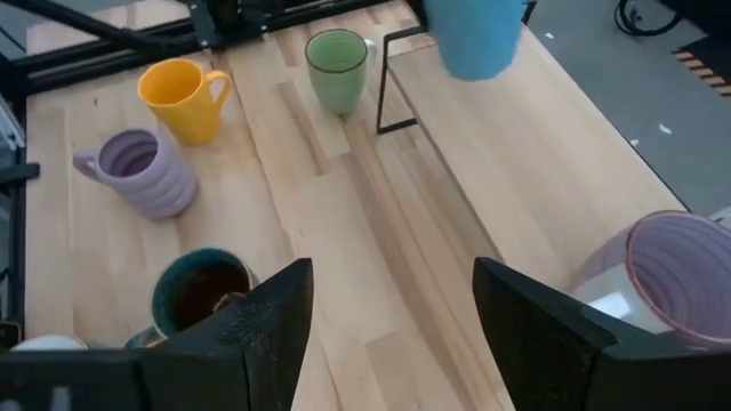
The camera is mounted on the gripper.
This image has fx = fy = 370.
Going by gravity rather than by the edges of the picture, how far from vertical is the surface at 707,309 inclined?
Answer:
3°
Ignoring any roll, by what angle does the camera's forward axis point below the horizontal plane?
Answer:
63°
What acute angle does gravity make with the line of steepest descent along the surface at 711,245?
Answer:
21°
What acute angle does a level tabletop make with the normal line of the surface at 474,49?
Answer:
5°
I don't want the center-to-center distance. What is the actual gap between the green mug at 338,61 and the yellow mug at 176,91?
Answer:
106 mm
